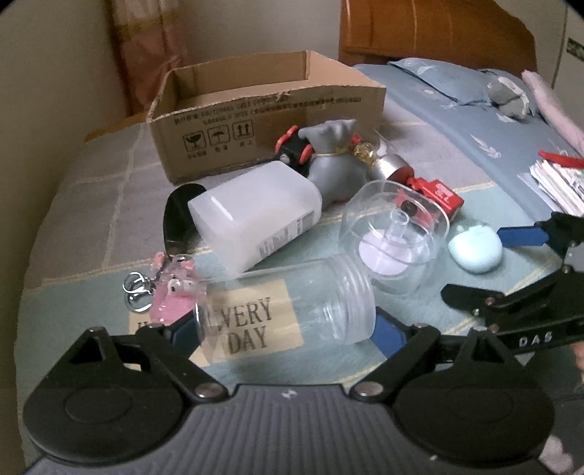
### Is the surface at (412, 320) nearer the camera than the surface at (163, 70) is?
Yes

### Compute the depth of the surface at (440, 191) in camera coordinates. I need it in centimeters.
21.1 cm

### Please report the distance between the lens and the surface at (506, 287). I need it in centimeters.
17.8 cm

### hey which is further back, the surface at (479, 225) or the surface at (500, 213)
The surface at (500, 213)

